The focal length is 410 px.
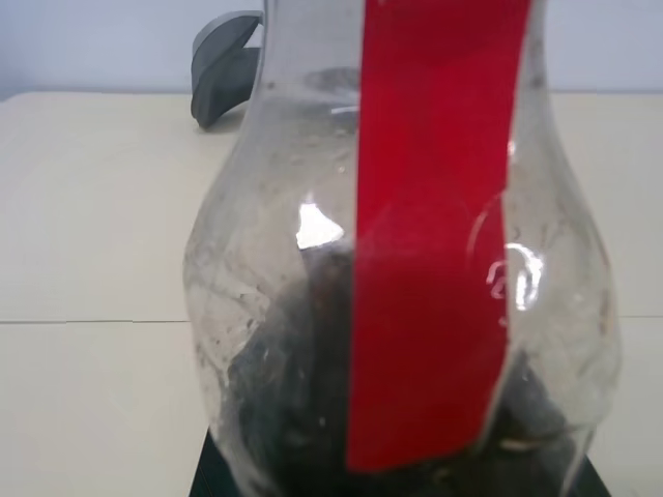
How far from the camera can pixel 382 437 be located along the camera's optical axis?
76 mm

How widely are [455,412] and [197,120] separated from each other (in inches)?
14.73

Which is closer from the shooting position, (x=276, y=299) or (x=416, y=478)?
(x=416, y=478)

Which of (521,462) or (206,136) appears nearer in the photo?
(521,462)

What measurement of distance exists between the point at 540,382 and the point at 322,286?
7.6 cm

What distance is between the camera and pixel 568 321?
149 millimetres

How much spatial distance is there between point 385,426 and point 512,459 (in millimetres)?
29

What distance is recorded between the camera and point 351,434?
7.7 centimetres

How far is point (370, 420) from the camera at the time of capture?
8.8cm

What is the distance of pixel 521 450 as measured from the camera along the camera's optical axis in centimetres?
6.1

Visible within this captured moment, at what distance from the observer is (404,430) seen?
0.08 m

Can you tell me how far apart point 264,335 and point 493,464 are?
8.4cm

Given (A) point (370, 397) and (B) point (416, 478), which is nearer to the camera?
(B) point (416, 478)

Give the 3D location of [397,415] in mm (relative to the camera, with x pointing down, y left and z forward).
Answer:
(37, -15, 92)

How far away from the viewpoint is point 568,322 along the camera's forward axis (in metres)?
0.15

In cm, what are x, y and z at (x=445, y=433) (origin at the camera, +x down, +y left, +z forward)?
(3.3, -2.1, 7.3)

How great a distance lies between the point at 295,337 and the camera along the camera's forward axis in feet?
0.42
